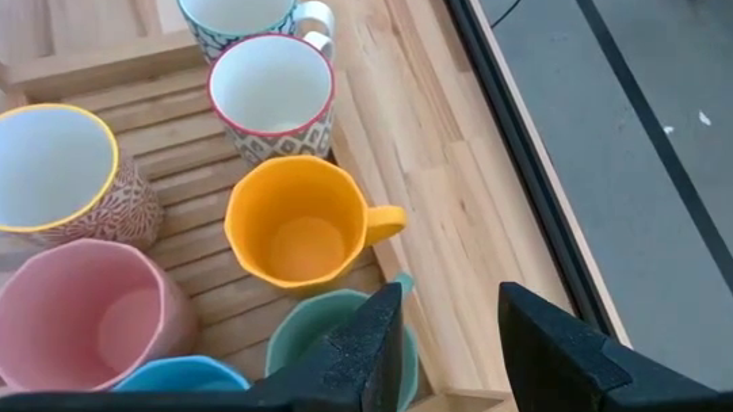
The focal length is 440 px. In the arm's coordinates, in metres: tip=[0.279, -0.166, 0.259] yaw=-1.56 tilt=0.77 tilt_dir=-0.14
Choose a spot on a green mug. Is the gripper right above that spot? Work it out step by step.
Green mug: pixel (323, 311)
Where the gripper would land: (378, 376)
Gap right in the image ≈ -0.043 m
Gap up in the image ≈ 0.033 m
Image right, in the arm's axes = (cos(yaw), sin(yaw)) = (cos(-1.56), sin(-1.56)) = (0.011, -1.000)
Image up, in the arm's axes = (-sin(yaw), cos(yaw)) = (1.000, 0.011)
Move = gap right × image right + gap up × image up = -0.043 × (0.011, -1.000) + 0.033 × (1.000, 0.011) = (0.033, 0.043) m
Target = tip + move = (0.279, -0.166) + (0.033, 0.043) = (0.312, -0.123) m
Length of the move = √(0.033² + 0.043²) = 0.054 m
Lined up (within 0.02 m)? 0.054 ≥ 0.02, so no
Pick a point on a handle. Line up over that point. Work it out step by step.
Handle: pixel (385, 218)
Where the gripper would land: (378, 376)
Gap right in the image ≈ -0.006 m
Gap up in the image ≈ 0.097 m
Image right, in the arm's axes = (cos(yaw), sin(yaw)) = (cos(-1.56), sin(-1.56)) = (0.011, -1.000)
Image up, in the arm's axes = (-sin(yaw), cos(yaw)) = (1.000, 0.011)
Move = gap right × image right + gap up × image up = -0.006 × (0.011, -1.000) + 0.097 × (1.000, 0.011) = (0.097, 0.007) m
Target = tip + move = (0.279, -0.166) + (0.097, 0.007) = (0.376, -0.159) m
Length of the move = √(0.097² + 0.007²) = 0.097 m
Lined up already (within 0.02 m)? 0.097 ≥ 0.02, so no
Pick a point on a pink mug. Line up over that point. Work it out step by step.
Pink mug: pixel (94, 315)
Where the gripper would land: (378, 376)
Gap right in the image ≈ -0.207 m
Gap up in the image ≈ 0.035 m
Image right, in the arm's axes = (cos(yaw), sin(yaw)) = (cos(-1.56), sin(-1.56)) = (0.011, -1.000)
Image up, in the arm's axes = (-sin(yaw), cos(yaw)) = (1.000, 0.011)
Move = gap right × image right + gap up × image up = -0.207 × (0.011, -1.000) + 0.035 × (1.000, 0.011) = (0.033, 0.207) m
Target = tip + move = (0.279, -0.166) + (0.033, 0.207) = (0.312, 0.041) m
Length of the move = √(0.033² + 0.207²) = 0.210 m
Lined up already (within 0.02 m)? 0.210 ≥ 0.02, so no
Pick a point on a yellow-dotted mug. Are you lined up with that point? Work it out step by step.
Yellow-dotted mug: pixel (301, 221)
Where the gripper would land: (378, 376)
Gap right in the image ≈ -0.071 m
Gap up in the image ≈ 0.121 m
Image right, in the arm's axes = (cos(yaw), sin(yaw)) = (cos(-1.56), sin(-1.56)) = (0.011, -1.000)
Image up, in the arm's axes = (-sin(yaw), cos(yaw)) = (1.000, 0.011)
Move = gap right × image right + gap up × image up = -0.071 × (0.011, -1.000) + 0.121 × (1.000, 0.011) = (0.120, 0.072) m
Target = tip + move = (0.279, -0.166) + (0.120, 0.072) = (0.399, -0.094) m
Length of the move = √(0.120² + 0.072²) = 0.140 m
Lined up (within 0.02 m)? 0.140 ≥ 0.02, so no
